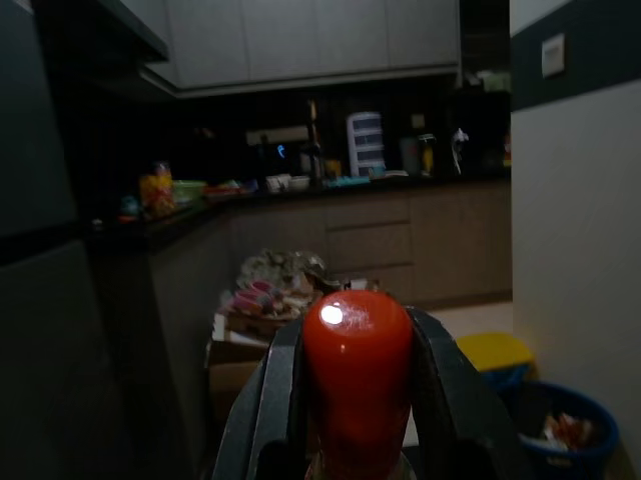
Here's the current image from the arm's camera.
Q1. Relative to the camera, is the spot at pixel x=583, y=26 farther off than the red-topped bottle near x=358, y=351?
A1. Yes.

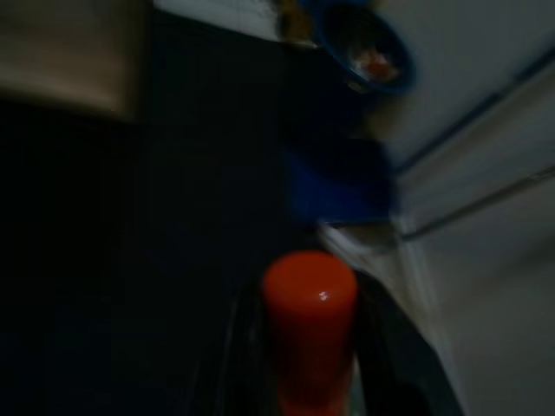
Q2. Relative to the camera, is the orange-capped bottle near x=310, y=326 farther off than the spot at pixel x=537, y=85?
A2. No.

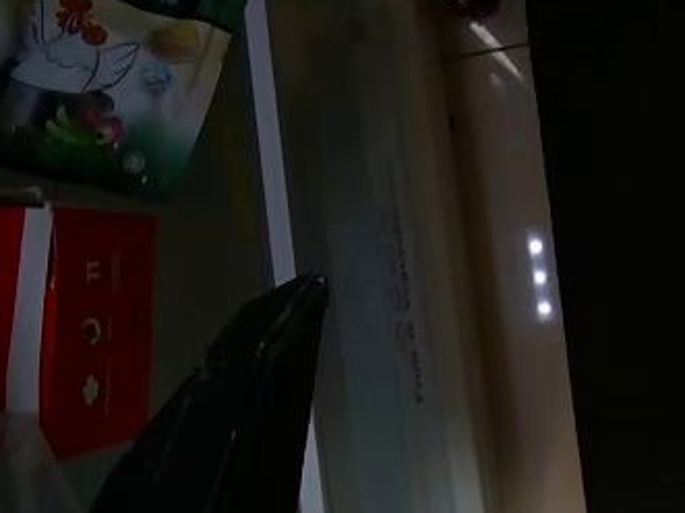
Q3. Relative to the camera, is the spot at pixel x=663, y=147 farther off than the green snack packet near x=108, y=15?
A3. Yes.

